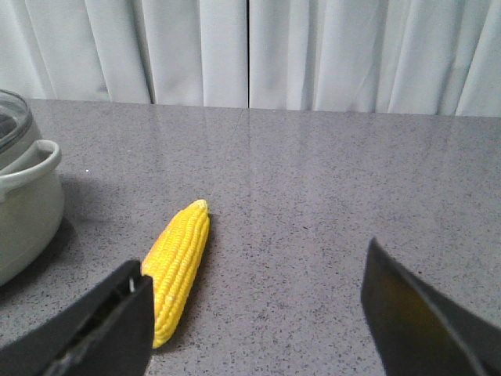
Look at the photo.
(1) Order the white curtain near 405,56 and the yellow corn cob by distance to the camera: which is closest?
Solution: the yellow corn cob
